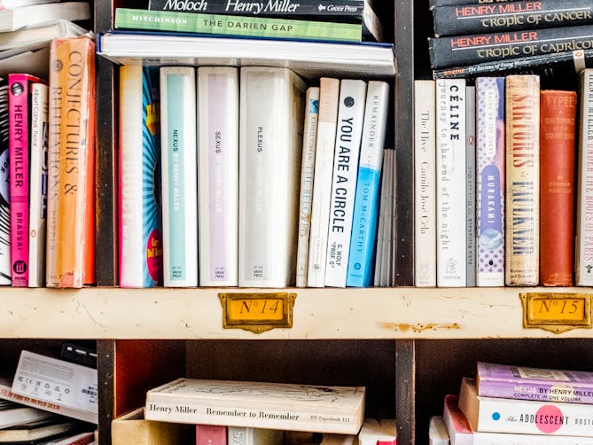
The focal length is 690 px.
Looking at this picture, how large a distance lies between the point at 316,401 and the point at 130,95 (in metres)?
0.52

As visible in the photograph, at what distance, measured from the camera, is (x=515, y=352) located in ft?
4.15

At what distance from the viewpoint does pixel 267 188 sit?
40.3 inches

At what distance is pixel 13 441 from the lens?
3.77 feet

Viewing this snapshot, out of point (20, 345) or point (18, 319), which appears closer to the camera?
point (18, 319)

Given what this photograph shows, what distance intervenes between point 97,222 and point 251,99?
11.2 inches

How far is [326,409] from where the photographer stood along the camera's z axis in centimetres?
97

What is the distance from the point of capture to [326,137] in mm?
1034

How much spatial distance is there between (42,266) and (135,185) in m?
0.18

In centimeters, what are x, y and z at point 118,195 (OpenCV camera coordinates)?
(-26, -4, 106)

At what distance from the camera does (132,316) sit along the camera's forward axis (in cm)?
102

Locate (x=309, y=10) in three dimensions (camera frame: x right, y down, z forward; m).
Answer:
(0.02, -0.29, 1.01)

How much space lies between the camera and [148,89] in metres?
1.07

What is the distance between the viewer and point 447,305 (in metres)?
0.96

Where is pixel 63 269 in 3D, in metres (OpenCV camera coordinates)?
(-0.33, 0.07, 1.03)

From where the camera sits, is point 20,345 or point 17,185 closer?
point 17,185

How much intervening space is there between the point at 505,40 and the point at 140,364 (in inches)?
29.6

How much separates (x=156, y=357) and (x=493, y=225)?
618 millimetres

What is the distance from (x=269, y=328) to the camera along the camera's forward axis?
991 millimetres

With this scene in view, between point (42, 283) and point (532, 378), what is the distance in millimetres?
733
